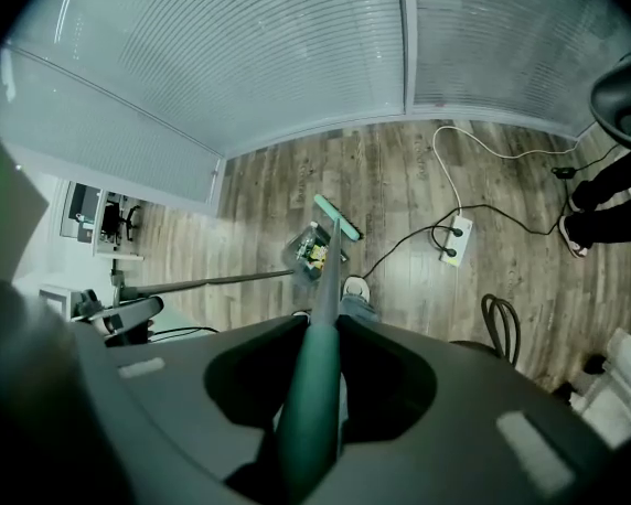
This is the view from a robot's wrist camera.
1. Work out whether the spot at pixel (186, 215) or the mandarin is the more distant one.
Not visible
2. Where in the image can you see the white power strip?
(455, 238)
